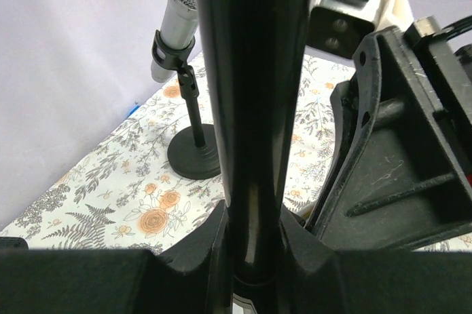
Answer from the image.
Q1. Using a heat-style depth colormap where near is light and far is dark, would the silver microphone at pixel <176, 24> or the pole at pixel <254, 102> be the darker patch? Answer the pole at pixel <254, 102> or the silver microphone at pixel <176, 24>.
A1. the silver microphone

Q2. Of the silver microphone at pixel <176, 24> and the pole at pixel <254, 102>, is the pole at pixel <254, 102> the one that isn't nearer the camera?
A2. no

Q3. To tow the pole at pixel <254, 102> over to the silver microphone at pixel <176, 24>, which way should the robot drag it, left or right?
A3. left

Q4. In image pixels, stepping by dx = x of the pole at pixel <254, 102> minus x of the silver microphone at pixel <176, 24> moves you which way, left or right?
A4. right

